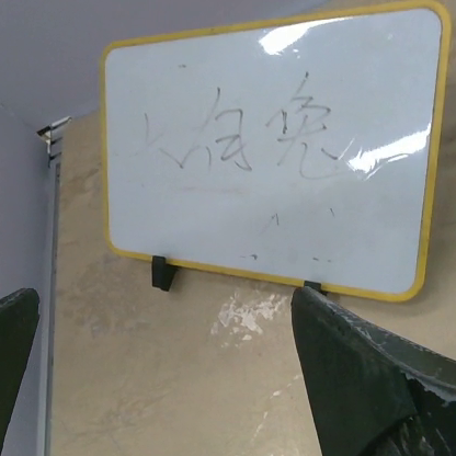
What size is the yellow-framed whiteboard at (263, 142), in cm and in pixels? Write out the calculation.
True size ≈ 29.6 cm
Edge pixels: (102, 134), (439, 152)
Apparent size = √((439 - 102)² + (152 - 134)²) = 337 px
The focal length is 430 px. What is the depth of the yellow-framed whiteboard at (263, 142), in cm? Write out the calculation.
Depth = focal length × true size / apparent size = 430 × 29.6 / 337 = 37.8 cm
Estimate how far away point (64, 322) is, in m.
0.48
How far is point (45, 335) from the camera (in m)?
0.50
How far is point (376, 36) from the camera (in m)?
0.30
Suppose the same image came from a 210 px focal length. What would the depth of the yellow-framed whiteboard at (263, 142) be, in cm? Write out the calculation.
Depth = focal length × true size / apparent size = 210 × 29.6 / 337 = 18.4 cm
